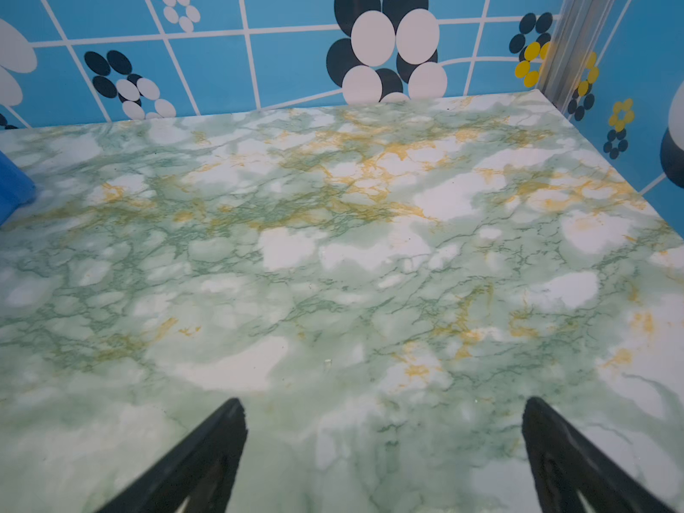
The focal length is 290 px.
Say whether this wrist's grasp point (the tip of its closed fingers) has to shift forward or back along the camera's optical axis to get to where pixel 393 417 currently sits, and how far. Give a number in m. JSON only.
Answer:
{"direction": "forward", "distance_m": 0.058}

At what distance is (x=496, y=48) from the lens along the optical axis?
1.200 feet

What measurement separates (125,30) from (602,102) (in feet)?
1.912

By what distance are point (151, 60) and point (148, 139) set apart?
0.105 meters

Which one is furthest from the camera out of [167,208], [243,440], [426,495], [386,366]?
[167,208]

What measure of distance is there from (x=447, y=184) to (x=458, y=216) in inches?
1.61

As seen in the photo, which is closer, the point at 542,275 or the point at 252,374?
the point at 252,374

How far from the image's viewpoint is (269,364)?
0.178 m

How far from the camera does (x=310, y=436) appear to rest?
15.2cm

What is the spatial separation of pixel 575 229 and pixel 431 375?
0.563ft

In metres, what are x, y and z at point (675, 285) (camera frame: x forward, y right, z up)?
(0.181, 0.233, -0.019)

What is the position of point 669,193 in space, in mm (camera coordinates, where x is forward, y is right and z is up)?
(260, 329, 59)

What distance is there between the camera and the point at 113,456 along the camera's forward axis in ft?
0.519

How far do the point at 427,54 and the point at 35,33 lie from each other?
468 millimetres

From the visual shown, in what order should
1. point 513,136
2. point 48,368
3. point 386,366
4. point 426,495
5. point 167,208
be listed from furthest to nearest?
point 513,136 → point 167,208 → point 48,368 → point 386,366 → point 426,495

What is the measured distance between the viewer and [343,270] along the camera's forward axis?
21.5 centimetres

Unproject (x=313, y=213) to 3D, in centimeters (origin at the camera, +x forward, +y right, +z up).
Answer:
(25.6, -2.4, 3.6)

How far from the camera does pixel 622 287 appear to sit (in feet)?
0.603

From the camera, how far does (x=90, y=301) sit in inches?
8.61

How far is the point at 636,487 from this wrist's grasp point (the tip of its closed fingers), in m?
0.066

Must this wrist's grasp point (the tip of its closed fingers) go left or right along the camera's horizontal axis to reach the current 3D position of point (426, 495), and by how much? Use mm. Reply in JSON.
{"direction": "right", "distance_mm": 31}

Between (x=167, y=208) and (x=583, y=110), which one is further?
(x=583, y=110)

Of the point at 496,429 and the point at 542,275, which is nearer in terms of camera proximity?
the point at 496,429

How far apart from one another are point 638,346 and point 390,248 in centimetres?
16.5

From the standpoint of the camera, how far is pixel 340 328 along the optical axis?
0.187 metres

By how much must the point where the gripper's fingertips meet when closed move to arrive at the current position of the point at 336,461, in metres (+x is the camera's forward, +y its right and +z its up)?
(0.049, -0.011, -0.045)

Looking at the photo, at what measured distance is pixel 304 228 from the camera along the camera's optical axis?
0.244 m
